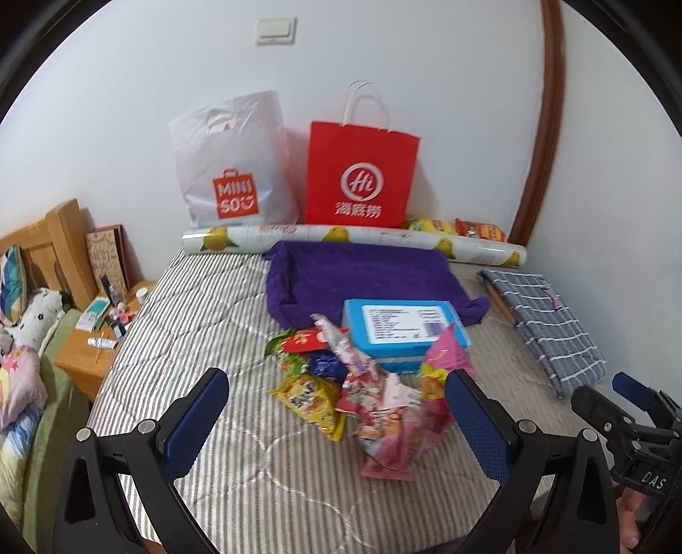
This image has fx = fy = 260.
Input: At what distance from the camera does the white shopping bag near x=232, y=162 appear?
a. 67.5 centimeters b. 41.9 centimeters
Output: b
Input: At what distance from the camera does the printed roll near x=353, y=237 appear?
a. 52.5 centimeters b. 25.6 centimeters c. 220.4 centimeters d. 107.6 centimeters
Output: a
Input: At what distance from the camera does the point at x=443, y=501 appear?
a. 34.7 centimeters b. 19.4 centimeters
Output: b
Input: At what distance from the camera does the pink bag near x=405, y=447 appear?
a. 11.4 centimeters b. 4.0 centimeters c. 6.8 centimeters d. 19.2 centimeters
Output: d
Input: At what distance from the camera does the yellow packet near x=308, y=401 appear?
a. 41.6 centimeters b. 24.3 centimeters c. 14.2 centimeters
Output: b
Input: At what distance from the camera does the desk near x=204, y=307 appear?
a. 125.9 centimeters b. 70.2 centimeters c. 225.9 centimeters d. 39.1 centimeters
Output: d
